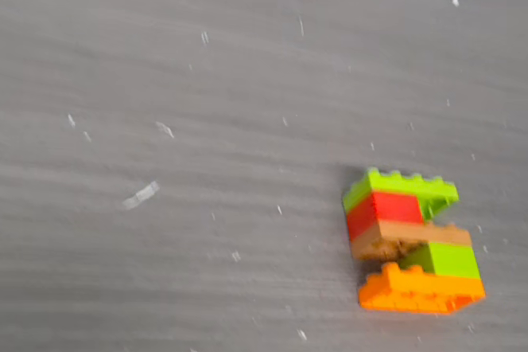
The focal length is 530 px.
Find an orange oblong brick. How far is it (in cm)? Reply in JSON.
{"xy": [400, 289], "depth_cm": 29.1}
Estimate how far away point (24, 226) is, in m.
0.270
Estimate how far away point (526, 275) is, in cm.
36.8
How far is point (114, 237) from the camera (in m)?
0.283
